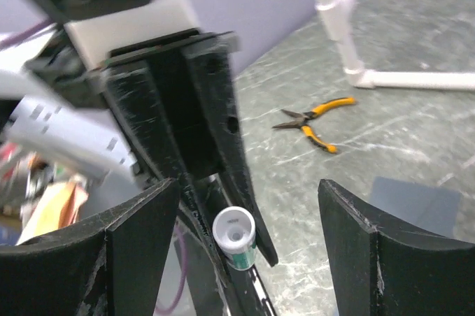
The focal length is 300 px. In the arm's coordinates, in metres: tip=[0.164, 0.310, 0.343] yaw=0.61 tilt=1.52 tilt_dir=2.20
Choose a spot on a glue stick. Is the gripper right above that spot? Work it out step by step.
Glue stick: at (234, 226)
Spot straight below the gripper: (369, 302)
Gap right in the picture ≈ -0.014 m
Gap up in the picture ≈ -0.016 m (as if seen from straight overhead; perspective puts the point's pixel above the landing spot)
Picture right, in the arm's axes = (cos(yaw), sin(yaw)) = (cos(0.61), sin(0.61)) = (0.820, 0.573)
Picture up, in the arm's axes = (-sin(yaw), cos(yaw)) = (-0.573, 0.820)
Move = gap right × picture right + gap up × picture up = -0.014 × (0.820, 0.573) + (-0.016) × (-0.573, 0.820) = (-0.002, -0.021) m
Target = tip + move = (0.164, 0.310) + (-0.002, -0.021) = (0.162, 0.289) m
Length of the move = √((-0.002)² + (-0.021)²) = 0.021 m
Lined up (within 0.02 m)? 0.021 ≥ 0.02, so no
